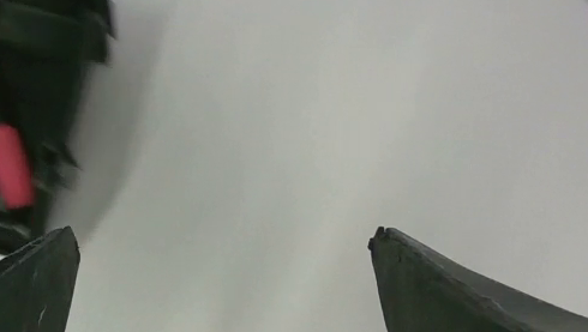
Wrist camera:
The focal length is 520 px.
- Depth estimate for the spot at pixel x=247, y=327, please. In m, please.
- 0.34 metres or so.
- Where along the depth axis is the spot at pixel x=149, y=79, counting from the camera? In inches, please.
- About 14 inches.
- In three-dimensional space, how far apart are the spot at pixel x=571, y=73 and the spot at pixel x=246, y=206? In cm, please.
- Just about 30 centimetres.
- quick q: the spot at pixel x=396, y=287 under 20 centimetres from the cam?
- Yes.
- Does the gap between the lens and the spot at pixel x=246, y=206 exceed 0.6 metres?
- No.
